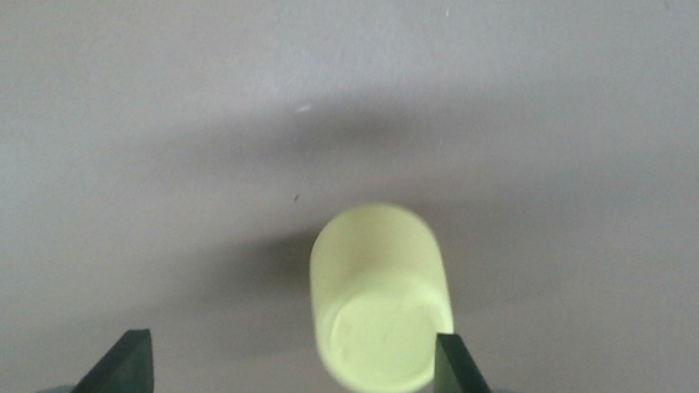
- Operator question: is the yellow cup seen at x=378, y=275 on the right of the gripper?
- yes
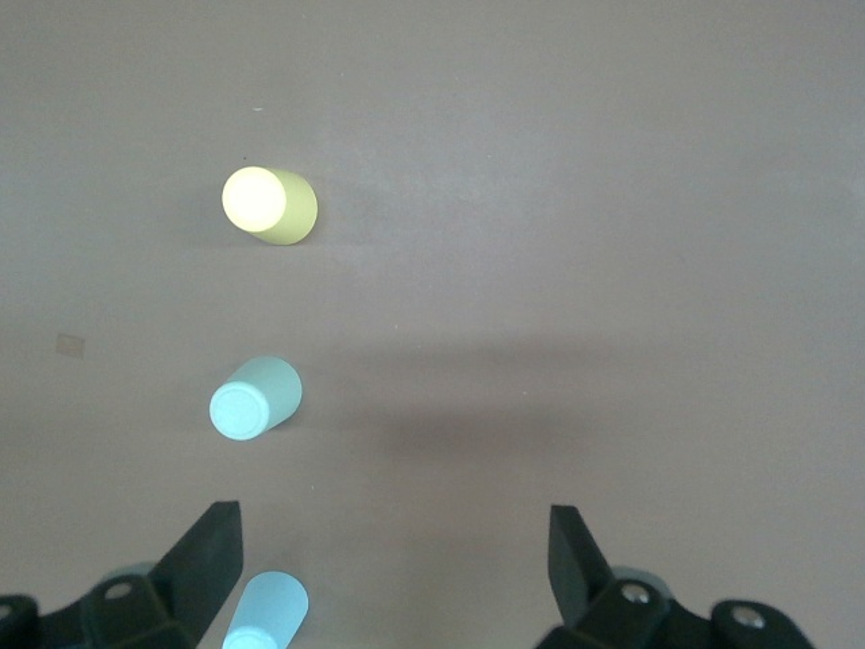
- Operator question: is the blue cup seen at x=260, y=395 on the right of the gripper?
- no
